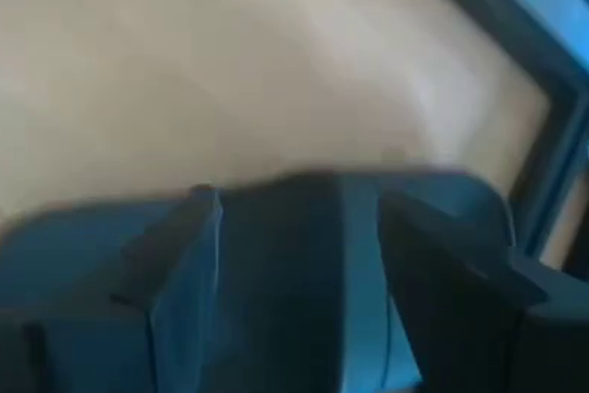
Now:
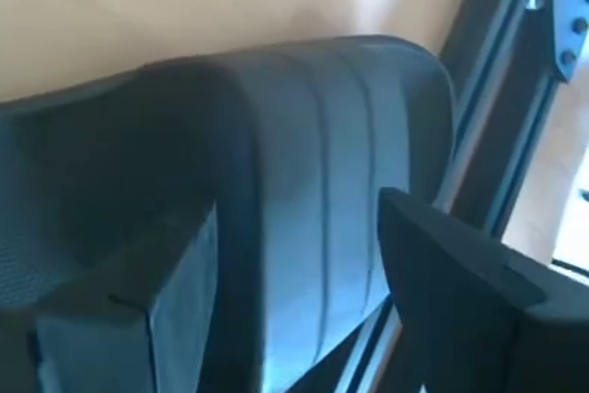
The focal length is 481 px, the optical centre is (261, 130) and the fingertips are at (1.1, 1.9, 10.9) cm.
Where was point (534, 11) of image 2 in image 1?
out of view
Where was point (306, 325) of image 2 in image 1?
[374, 364]
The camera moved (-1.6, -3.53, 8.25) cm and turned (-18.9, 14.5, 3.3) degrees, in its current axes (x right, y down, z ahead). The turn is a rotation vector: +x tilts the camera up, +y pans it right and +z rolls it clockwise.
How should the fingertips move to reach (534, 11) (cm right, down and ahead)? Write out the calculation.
In image 1: out of view, so can't triangulate
Depth by eye ≈ 26.8 cm
Right of the camera ≈ 15.4 cm
Down from the camera ≈ -6.7 cm
Offset = (right, down, depth) - fingertips = (15.4, -6.7, 26.8) - (1.1, 1.9, 10.9) = (14.3, -8.6, 15.9) cm
Between the fingers? no
